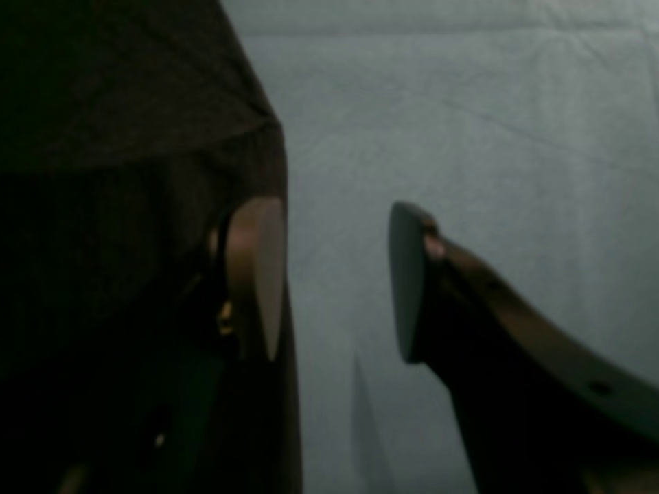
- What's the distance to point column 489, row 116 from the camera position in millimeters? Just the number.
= 211
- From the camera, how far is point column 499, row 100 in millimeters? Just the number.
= 213
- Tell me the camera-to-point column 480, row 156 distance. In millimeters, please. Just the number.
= 208
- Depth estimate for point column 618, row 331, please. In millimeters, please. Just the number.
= 204
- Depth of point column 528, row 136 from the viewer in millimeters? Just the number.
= 212
